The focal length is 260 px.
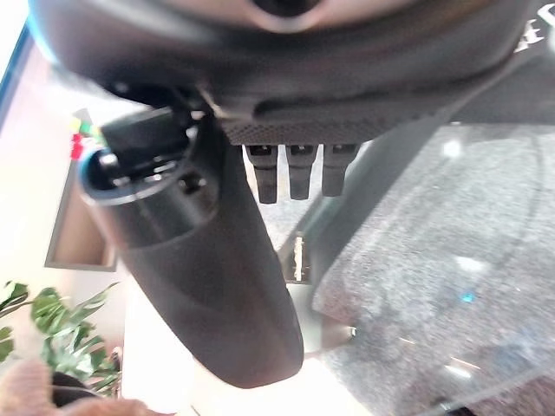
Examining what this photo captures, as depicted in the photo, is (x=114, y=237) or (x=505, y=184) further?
(x=505, y=184)

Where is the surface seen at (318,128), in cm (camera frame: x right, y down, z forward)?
(1.1, -2.2, 6.5)

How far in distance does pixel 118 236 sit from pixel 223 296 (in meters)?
0.032

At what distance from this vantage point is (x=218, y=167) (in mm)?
65

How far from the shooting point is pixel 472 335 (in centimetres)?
46.8

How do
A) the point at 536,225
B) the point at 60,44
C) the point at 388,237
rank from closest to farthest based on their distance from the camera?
the point at 60,44, the point at 536,225, the point at 388,237

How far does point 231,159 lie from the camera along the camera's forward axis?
69mm

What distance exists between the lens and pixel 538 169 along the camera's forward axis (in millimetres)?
437

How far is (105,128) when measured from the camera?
55 millimetres

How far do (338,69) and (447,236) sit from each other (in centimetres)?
58.3

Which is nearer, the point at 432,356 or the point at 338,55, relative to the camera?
the point at 338,55

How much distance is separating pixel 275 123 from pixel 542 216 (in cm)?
57.5

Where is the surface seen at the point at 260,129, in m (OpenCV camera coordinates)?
(-0.004, -0.022, 0.066)

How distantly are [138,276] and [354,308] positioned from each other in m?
0.639

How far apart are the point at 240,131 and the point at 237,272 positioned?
3.8 centimetres

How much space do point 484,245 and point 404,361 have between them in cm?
27.7

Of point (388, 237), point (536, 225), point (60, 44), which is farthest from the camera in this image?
point (388, 237)

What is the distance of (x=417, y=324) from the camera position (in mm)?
531

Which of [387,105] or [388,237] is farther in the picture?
[388,237]

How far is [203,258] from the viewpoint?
6.6 centimetres

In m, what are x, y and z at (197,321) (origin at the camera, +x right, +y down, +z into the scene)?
(-0.023, 0.031, 0.077)

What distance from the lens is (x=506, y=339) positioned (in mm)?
434

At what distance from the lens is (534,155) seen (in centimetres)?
44.3
